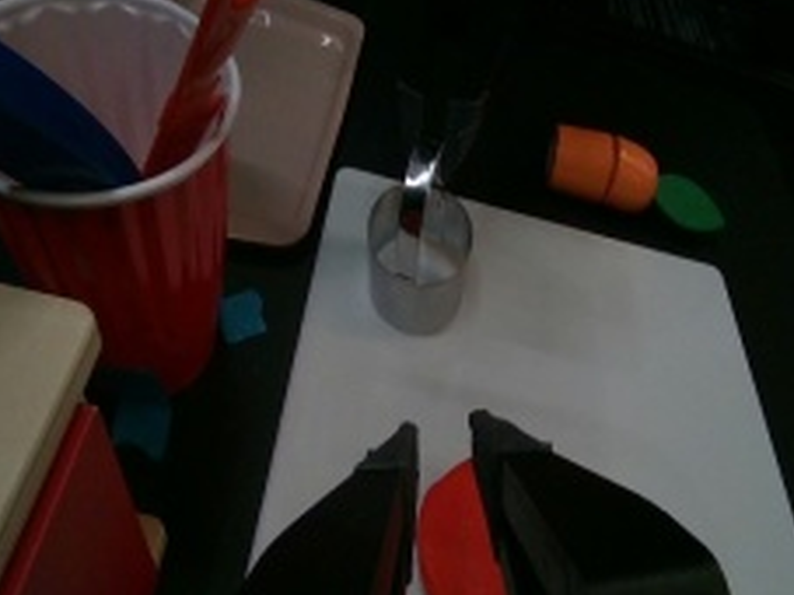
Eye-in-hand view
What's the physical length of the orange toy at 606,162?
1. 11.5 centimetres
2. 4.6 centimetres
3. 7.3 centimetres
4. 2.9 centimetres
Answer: 3
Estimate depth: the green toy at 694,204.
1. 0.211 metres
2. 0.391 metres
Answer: 2
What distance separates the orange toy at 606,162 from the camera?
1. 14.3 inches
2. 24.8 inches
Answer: 1
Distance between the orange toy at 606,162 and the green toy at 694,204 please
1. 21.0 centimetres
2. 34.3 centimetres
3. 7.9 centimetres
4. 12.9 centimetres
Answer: 3
